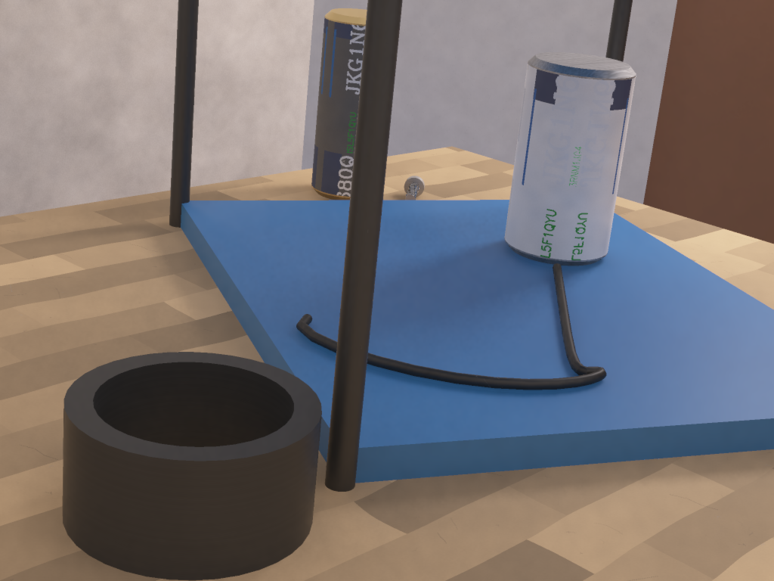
**How much distance separates the camera from the can at (568, 157)?**
776 millimeters.

**Can you tell how far the bolt at (413, 187) is from the camera?**
965 millimeters.

**Between the bolt at (413, 187) and the surface at (670, 298), what's the distance?**
263 millimeters.

**the depth at the surface at (641, 264)?**
821 millimeters.

